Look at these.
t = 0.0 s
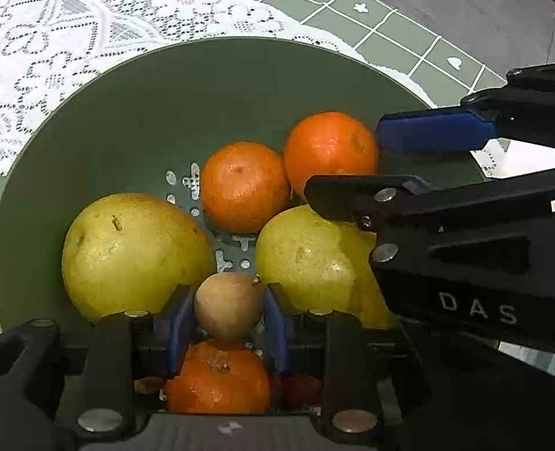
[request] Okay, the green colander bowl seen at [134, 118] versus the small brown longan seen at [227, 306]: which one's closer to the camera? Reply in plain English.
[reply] Between the green colander bowl seen at [134, 118] and the small brown longan seen at [227, 306], the lens is nearest to the small brown longan.
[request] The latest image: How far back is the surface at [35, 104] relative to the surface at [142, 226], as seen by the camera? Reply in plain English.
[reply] Behind the surface at [142, 226], at a greater camera distance, sits the surface at [35, 104], by 100 mm.
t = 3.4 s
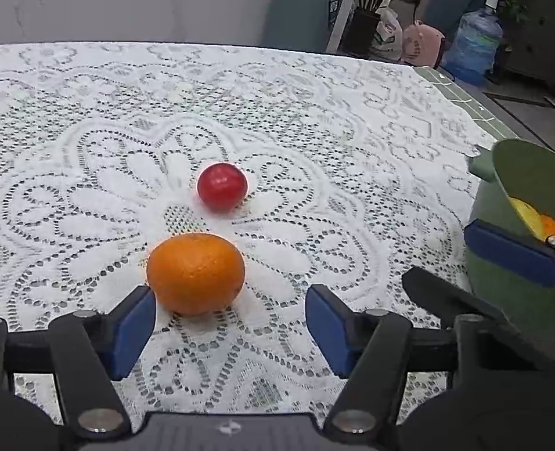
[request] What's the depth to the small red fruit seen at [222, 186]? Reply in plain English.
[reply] Seen from the camera, the small red fruit seen at [222, 186] lies at a depth of 258 mm.
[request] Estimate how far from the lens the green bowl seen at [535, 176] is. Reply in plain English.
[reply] The distance from the camera to the green bowl seen at [535, 176] is 326 mm.
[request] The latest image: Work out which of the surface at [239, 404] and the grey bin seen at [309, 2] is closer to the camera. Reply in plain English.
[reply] Between the surface at [239, 404] and the grey bin seen at [309, 2], the one closer to the camera is the surface at [239, 404].
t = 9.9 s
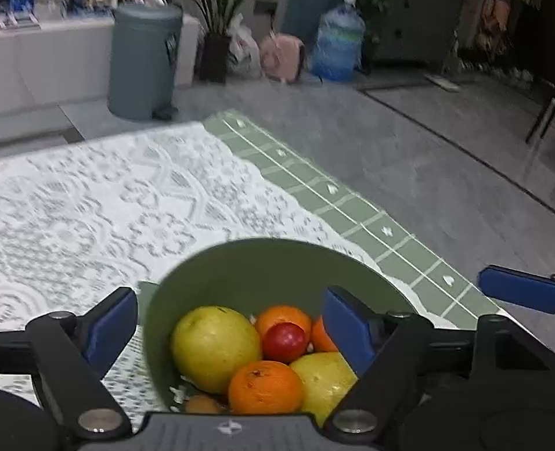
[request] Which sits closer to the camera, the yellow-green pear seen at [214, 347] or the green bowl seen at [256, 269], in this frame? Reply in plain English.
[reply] The nearer to the camera, of the yellow-green pear seen at [214, 347] and the green bowl seen at [256, 269], is the yellow-green pear.
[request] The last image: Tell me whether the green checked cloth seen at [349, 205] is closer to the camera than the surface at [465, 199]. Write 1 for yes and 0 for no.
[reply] 1
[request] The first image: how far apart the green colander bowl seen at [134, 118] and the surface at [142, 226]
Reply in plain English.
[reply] As the crow flies, the green colander bowl seen at [134, 118] to the surface at [142, 226] is 62 mm.
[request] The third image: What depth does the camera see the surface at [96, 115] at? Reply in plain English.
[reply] The camera is separated from the surface at [96, 115] by 1460 mm.
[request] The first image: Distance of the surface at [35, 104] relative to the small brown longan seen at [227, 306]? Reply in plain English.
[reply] The 3D distance between the small brown longan seen at [227, 306] and the surface at [35, 104] comes to 222 mm.
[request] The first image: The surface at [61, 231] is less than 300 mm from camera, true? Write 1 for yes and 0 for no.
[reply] 1
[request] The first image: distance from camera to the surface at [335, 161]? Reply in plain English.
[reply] The distance between the lens and the surface at [335, 161] is 189 mm.
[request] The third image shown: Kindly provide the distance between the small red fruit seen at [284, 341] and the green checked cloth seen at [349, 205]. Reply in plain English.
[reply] From the small red fruit seen at [284, 341] to the green checked cloth seen at [349, 205] it is 301 mm.
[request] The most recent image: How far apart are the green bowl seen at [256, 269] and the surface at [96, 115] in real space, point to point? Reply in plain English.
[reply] The actual distance between the green bowl seen at [256, 269] and the surface at [96, 115] is close to 1364 mm.
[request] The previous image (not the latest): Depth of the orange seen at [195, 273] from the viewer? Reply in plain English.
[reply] Relative to the camera, the orange seen at [195, 273] sits at a depth of 189 mm.
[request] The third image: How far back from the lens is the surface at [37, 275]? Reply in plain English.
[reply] The camera sees the surface at [37, 275] at a depth of 344 mm.
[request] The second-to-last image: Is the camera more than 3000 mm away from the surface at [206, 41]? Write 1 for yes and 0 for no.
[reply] 0
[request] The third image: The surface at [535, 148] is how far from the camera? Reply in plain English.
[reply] The camera is separated from the surface at [535, 148] by 2481 mm.
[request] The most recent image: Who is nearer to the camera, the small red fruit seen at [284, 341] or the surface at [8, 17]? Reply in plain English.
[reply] Looking at the small red fruit seen at [284, 341] and the surface at [8, 17], what sits nearer the lens is the small red fruit seen at [284, 341].
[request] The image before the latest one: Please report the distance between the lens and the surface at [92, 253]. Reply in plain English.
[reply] From the look of it, the surface at [92, 253] is 219 mm from the camera.
